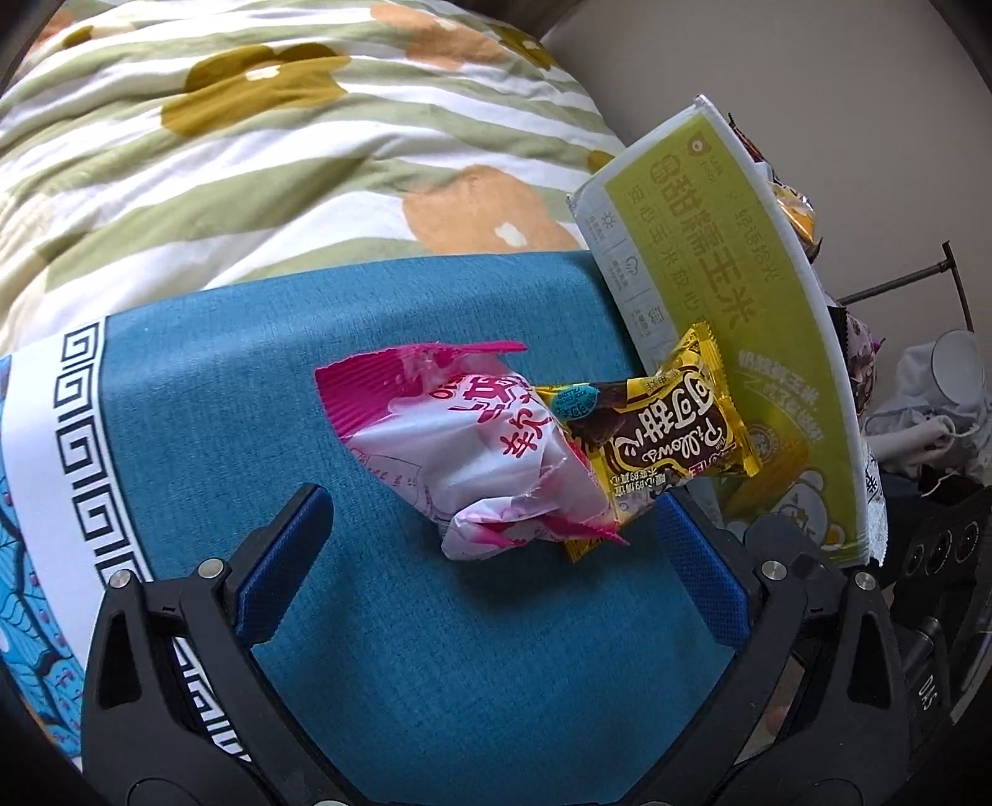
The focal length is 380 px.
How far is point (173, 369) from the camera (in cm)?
9.9
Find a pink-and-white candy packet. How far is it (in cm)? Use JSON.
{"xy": [442, 423], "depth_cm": 10.0}
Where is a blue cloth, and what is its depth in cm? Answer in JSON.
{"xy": [518, 678], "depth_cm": 13.1}
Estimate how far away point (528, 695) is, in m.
0.129
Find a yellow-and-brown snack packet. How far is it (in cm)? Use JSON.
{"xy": [645, 434], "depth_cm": 14.6}
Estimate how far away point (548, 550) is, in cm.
15.8
